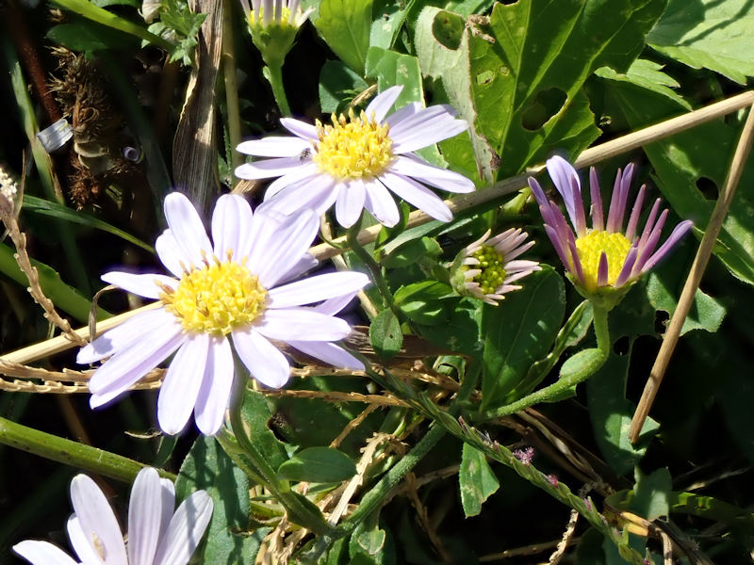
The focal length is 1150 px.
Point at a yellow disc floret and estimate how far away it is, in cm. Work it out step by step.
Position in the image: (216, 298)
Endpoints: (165, 305), (266, 291)
Size in the image = √((266 - 165)² + (305 - 291)²) = 102 px
Real size ≈ 1.2 cm
Distance = focal length · real size / size in the image = 1150 · 1.2 / 102 = 13.5 cm
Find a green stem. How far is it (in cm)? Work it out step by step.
Position in the image: (268, 473)
Endpoints: (234, 380), (315, 533)
Size in the image = √((315 - 234)² + (533 - 380)²) = 173 px
Real size ≈ 2.0 cm
Distance = focal length · real size / size in the image = 1150 · 2.0 / 173 = 13.3 cm
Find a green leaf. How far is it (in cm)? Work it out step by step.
Position in the image: (455, 84)
Endpoints: (431, 7), (478, 178)
Size in the image = √((478 - 431)² + (178 - 7)²) = 177 px
Real size ≈ 2.4 cm
Distance = focal length · real size / size in the image = 1150 · 2.4 / 177 = 15.6 cm
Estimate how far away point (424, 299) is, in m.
0.150
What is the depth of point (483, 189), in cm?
15.6
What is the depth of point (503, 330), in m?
0.149
